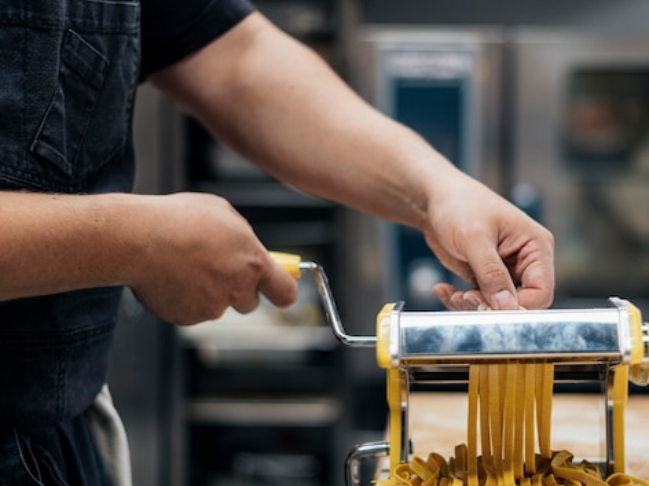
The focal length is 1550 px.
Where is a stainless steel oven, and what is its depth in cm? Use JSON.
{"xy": [631, 176], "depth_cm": 264.3}
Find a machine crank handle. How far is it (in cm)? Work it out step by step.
Location: (325, 297)
Edge pixels: (274, 251), (363, 346)
Size in pixels = √((363 − 274)² + (346 − 251)²) = 130 px
True size ≈ 11.5 cm
Depth = focal length × true size / size in pixels = 1550 × 11.5 / 130 = 137.1 cm
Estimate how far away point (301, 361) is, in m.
2.920
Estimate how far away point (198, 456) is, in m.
2.967
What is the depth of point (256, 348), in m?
2.854
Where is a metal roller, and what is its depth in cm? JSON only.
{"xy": [497, 343], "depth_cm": 123.9}
